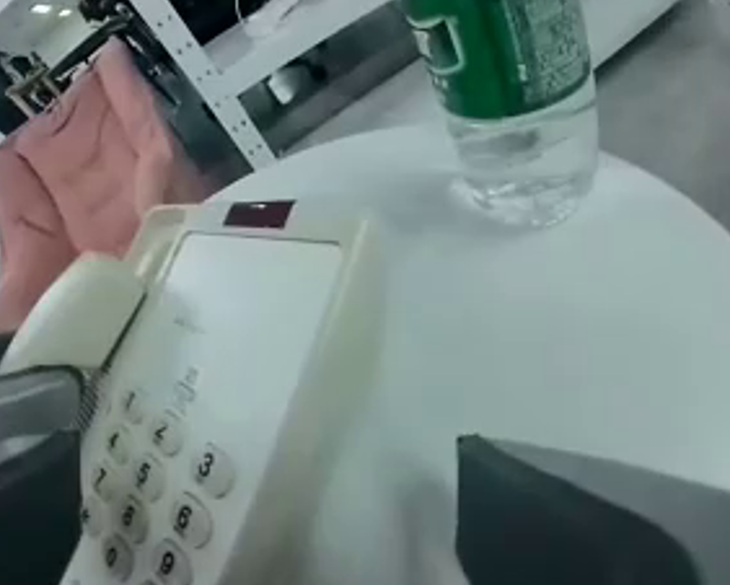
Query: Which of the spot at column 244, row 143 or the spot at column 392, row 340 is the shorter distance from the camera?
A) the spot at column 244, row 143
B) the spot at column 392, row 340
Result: B
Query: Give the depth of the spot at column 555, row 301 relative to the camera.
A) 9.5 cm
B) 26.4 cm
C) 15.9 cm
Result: C
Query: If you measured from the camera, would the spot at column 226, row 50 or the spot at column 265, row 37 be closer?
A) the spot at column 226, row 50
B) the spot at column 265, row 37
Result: B
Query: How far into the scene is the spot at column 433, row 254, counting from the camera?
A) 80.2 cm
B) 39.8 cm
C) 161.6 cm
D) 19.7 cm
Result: D
